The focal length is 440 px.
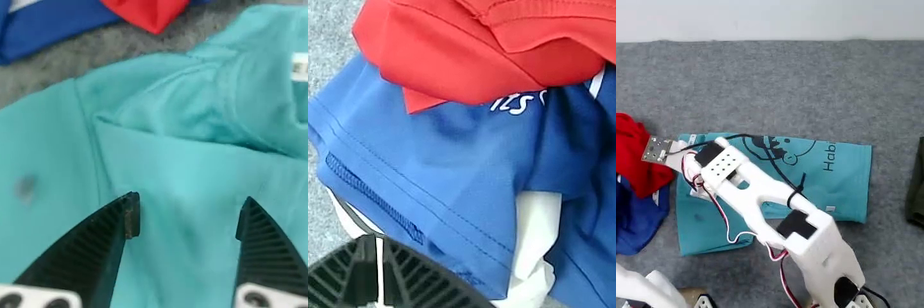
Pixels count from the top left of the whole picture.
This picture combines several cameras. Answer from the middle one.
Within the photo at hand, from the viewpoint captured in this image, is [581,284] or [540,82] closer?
[540,82]

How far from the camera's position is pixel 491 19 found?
0.206 m

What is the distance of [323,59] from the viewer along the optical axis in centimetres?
34.0

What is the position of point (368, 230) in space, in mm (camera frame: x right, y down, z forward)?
(-57, 47, 267)

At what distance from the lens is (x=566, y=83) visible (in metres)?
0.232

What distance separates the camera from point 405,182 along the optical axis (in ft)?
0.785

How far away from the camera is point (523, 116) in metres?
0.226

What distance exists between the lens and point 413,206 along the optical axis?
22.5 cm

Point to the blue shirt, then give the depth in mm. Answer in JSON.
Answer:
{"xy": [484, 170], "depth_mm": 205}

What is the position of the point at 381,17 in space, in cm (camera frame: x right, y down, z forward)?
(-4.3, -7.2, 23.5)

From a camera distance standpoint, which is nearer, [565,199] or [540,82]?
[540,82]

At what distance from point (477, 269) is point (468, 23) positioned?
11.1cm

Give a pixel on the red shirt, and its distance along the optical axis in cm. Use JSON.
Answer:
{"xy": [563, 2], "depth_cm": 21.0}

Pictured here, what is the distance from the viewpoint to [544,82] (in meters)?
0.225

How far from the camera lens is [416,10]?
0.204 m

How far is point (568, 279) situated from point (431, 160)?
10.0 cm

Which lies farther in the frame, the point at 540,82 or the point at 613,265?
the point at 613,265

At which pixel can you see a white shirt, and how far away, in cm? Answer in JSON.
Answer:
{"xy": [533, 249], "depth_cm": 20.6}

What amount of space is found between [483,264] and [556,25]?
0.111 m

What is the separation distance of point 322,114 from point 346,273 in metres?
0.220
